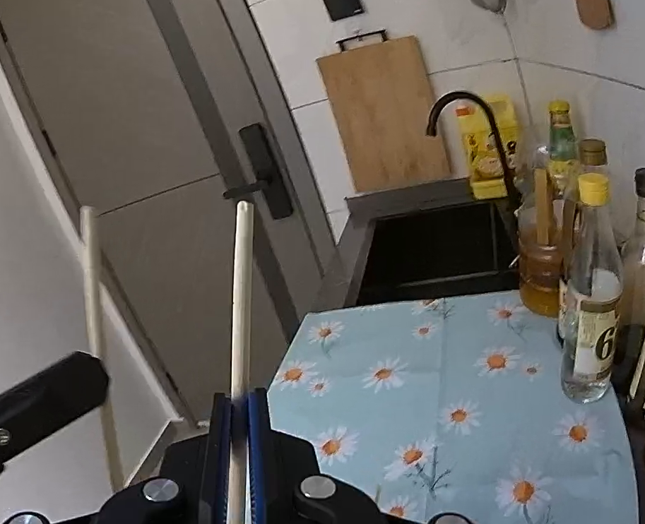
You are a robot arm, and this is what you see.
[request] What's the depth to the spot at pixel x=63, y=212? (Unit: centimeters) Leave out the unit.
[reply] 138.7
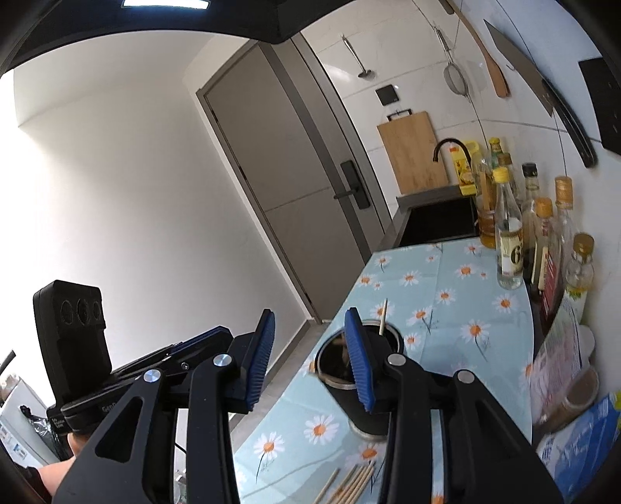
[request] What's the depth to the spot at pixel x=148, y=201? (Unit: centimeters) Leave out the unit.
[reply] 113.7
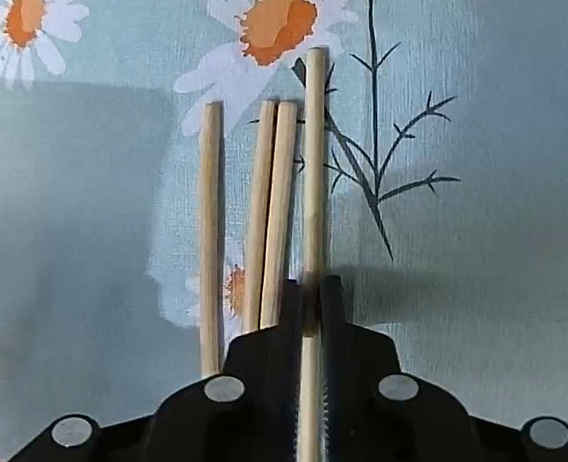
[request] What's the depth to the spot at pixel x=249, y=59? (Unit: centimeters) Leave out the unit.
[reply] 12.8
